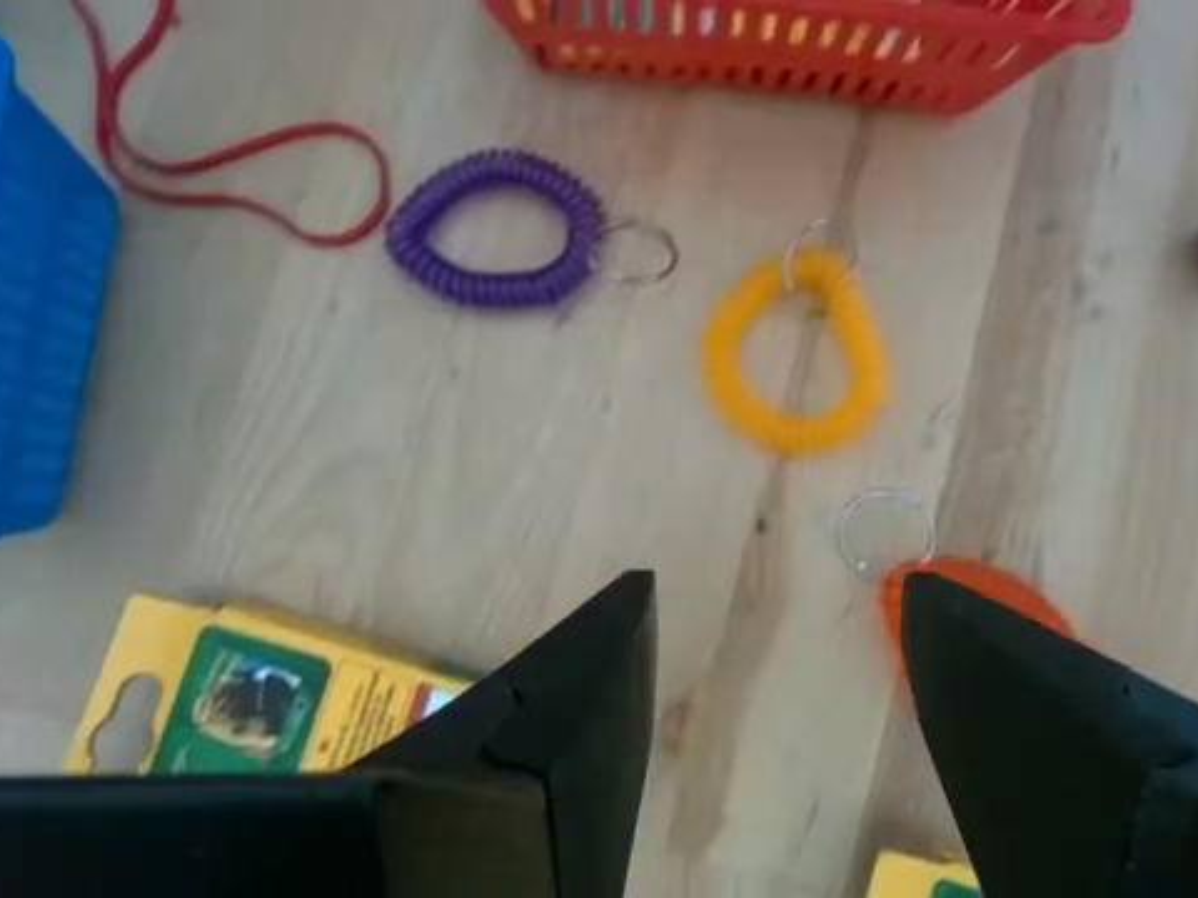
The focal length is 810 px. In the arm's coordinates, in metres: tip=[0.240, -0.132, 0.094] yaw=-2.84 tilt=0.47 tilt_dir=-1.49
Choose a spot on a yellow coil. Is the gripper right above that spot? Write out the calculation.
Yellow coil: pixel (797, 435)
Spot straight below the gripper: (706, 573)
Gap right in the image ≈ 0.025 m
Gap up in the image ≈ 0.036 m
Image right, in the arm's axes = (cos(yaw), sin(yaw)) = (cos(-2.84), sin(-2.84)) = (-0.955, -0.297)
Image up, in the arm's axes = (-sin(yaw), cos(yaw)) = (0.297, -0.955)
Move = gap right * image right + gap up * image up = 0.025 * (-0.955, -0.297) + 0.036 * (0.297, -0.955) = (-0.013, -0.042) m
New position = tip + move = (0.240, -0.132) + (-0.013, -0.042) = (0.227, -0.174) m
Length of the move = sqrt((-0.013)^2 + (-0.042)^2) = 0.044 m
Lined up (within 0.02 m)? 0.044 >= 0.02, so no
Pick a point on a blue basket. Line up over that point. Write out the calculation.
Blue basket: pixel (11, 208)
Spot straight below the gripper: (706, 573)
Gap right in the image ≈ -0.151 m
Gap up in the image ≈ 0.080 m
Image right, in the arm's axes = (cos(yaw), sin(yaw)) = (cos(-2.84), sin(-2.84)) = (-0.955, -0.297)
Image up, in the arm's axes = (-sin(yaw), cos(yaw)) = (0.297, -0.955)
Move = gap right * image right + gap up * image up = -0.151 * (-0.955, -0.297) + 0.080 * (0.297, -0.955) = (0.168, -0.032) m
New position = tip + move = (0.240, -0.132) + (0.168, -0.032) = (0.408, -0.164) m
Length of the move = sqrt(0.168^2 + (-0.032)^2) = 0.171 m
Lined up already (within 0.02 m)? 0.171 >= 0.02, so no
